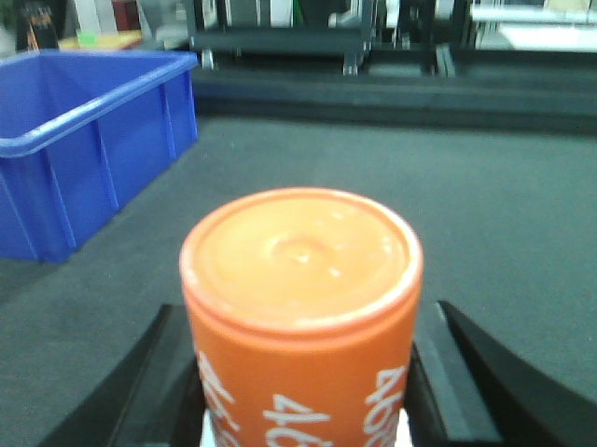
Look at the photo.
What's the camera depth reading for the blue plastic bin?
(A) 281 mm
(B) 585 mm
B
